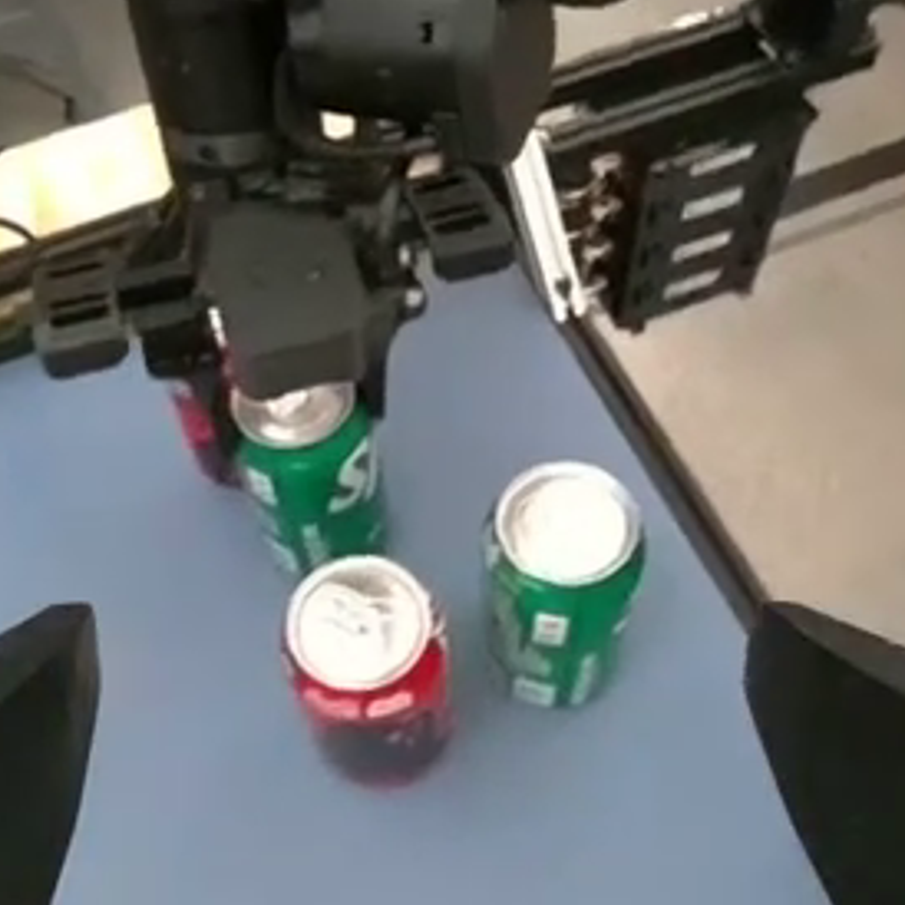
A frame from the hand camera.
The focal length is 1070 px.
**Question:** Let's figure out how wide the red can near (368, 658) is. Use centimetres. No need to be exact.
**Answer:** 6 cm

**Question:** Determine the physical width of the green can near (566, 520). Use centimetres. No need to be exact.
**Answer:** 6 cm

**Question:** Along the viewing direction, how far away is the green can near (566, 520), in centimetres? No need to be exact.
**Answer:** 42 cm

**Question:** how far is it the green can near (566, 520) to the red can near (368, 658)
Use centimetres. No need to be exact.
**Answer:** 9 cm

